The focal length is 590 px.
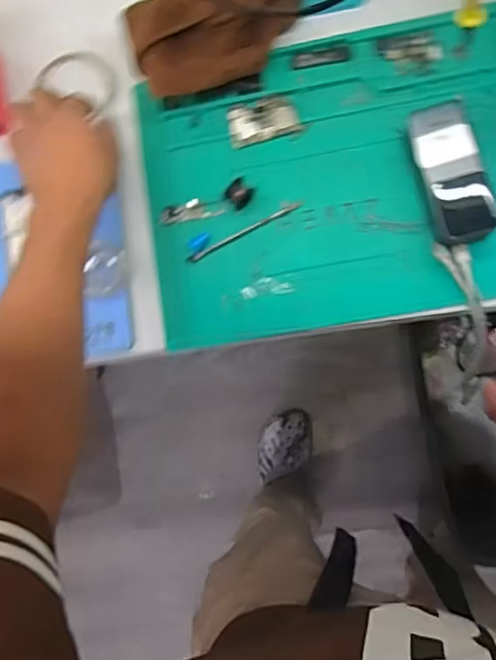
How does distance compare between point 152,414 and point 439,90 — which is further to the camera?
point 152,414

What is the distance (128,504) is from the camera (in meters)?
1.39

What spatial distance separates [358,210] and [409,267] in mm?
77

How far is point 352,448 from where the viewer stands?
1359 mm

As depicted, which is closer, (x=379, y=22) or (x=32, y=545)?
(x=32, y=545)

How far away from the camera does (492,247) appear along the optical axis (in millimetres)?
575

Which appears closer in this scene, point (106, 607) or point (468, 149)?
point (468, 149)

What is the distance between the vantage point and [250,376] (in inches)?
54.34

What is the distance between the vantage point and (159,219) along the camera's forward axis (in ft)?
2.00

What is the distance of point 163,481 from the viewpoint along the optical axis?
1406 mm

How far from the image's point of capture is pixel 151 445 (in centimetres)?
139.7

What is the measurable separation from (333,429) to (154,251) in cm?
86.8

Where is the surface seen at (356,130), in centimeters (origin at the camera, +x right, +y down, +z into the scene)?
(11.1, -20.3, 58.1)

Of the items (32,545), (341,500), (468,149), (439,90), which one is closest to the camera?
(32,545)

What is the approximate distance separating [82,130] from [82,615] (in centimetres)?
119.4

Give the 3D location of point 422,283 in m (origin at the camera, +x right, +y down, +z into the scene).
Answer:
(0.171, -0.046, 0.567)

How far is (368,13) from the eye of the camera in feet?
1.92

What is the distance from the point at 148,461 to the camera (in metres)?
1.40

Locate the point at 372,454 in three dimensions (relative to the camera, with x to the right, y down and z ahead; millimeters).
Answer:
(286, 284, 1354)

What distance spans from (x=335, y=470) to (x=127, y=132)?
96.7cm

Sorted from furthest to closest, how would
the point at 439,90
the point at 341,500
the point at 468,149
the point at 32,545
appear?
the point at 341,500 → the point at 439,90 → the point at 468,149 → the point at 32,545

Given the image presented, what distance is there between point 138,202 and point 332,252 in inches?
8.35

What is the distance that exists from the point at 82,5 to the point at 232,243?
324mm
